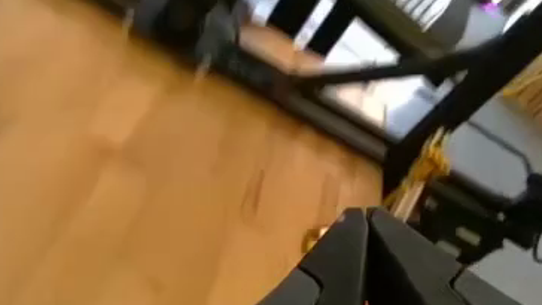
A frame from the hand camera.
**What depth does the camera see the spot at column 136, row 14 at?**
0.64 metres

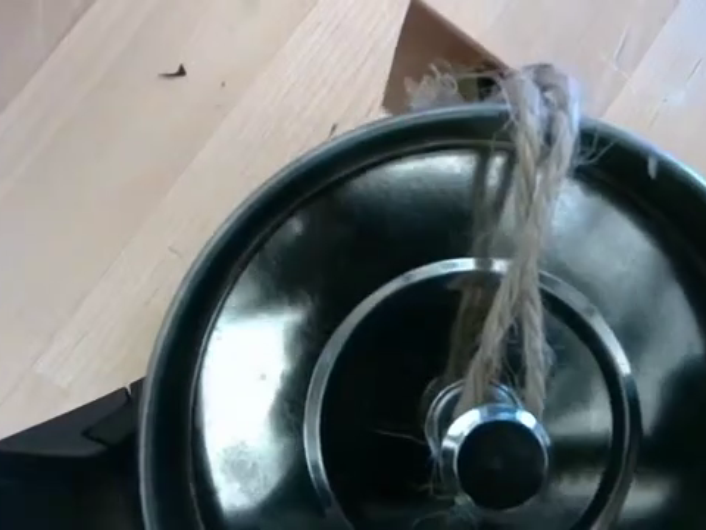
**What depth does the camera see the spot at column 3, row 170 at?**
0.13 metres

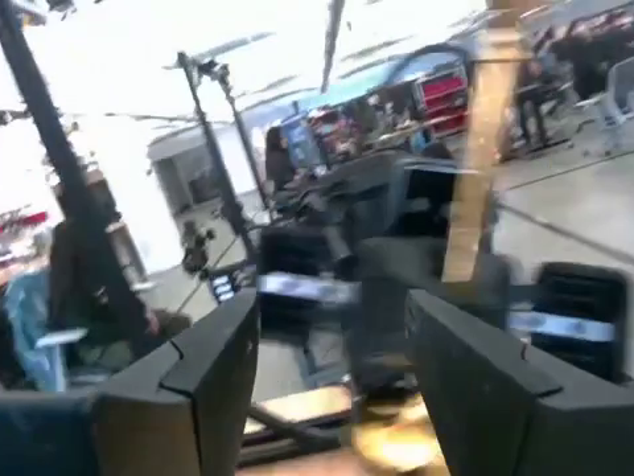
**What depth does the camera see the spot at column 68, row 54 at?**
3.84 metres

